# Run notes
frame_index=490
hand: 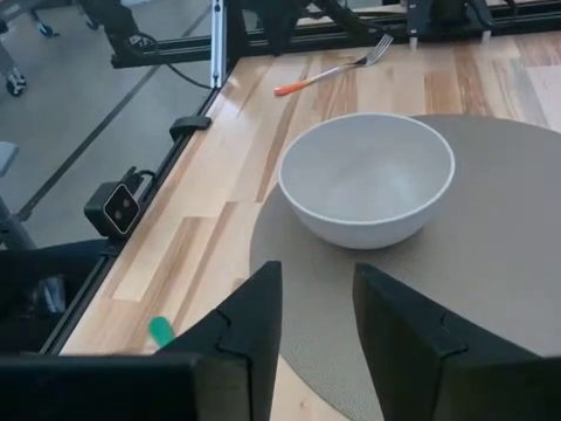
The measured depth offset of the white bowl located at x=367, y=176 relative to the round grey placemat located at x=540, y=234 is 0.088 metres.
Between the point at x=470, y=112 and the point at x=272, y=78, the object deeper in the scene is the point at x=272, y=78.
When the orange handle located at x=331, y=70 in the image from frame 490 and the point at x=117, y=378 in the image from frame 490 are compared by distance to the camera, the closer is the point at x=117, y=378 in the image from frame 490.
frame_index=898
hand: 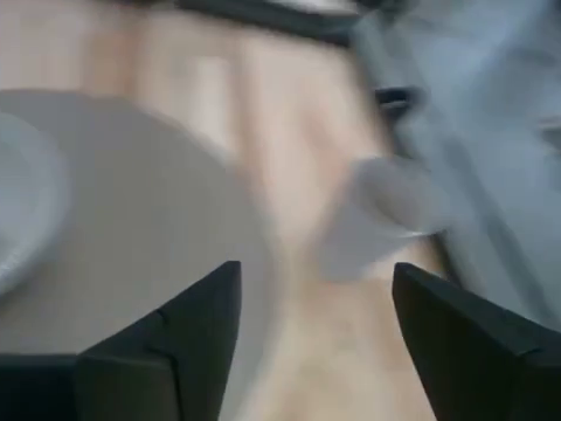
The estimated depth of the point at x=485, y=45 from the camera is 3.279 metres.
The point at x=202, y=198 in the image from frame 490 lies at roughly 0.451 metres from the camera.
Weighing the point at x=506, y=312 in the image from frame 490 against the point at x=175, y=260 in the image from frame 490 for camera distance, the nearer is the point at x=506, y=312 in the image from frame 490.
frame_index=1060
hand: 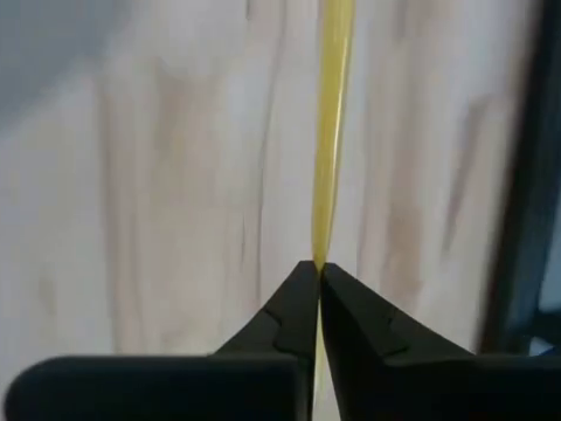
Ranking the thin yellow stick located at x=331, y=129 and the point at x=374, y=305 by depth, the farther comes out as the thin yellow stick located at x=331, y=129.
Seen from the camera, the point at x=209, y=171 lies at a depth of 0.166 metres.
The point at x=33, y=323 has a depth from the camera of 0.154 metres.
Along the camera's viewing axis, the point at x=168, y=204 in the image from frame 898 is 0.364 metres out.
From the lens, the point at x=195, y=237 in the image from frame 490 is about 0.407 metres away.
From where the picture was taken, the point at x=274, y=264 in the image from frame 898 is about 0.361 metres away.
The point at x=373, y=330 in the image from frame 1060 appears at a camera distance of 0.066 metres.
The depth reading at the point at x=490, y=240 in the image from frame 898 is 1.842 metres.
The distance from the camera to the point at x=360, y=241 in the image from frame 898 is 0.320 metres.
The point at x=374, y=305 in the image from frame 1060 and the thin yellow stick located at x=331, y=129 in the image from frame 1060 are 0.122 metres apart.
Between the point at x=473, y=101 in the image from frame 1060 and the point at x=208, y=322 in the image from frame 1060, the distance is 0.186 metres.
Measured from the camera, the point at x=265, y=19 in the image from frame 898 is 0.608 metres away.
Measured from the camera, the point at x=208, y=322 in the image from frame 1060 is 0.182 metres away.
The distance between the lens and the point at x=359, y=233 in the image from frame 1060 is 0.203 metres.
